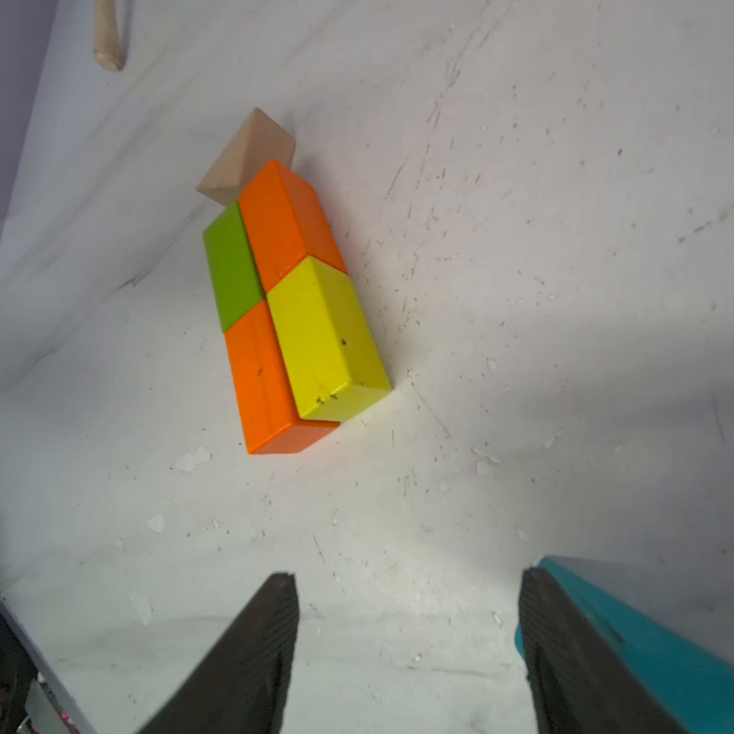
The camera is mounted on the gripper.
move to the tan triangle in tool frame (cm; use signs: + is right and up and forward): (-7.9, 8.6, 18.5)
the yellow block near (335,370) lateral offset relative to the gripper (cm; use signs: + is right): -2.8
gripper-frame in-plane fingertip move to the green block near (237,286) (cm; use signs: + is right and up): (-8.3, 2.7)
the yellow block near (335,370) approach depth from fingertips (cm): 7.8
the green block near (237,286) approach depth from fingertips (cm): 13.1
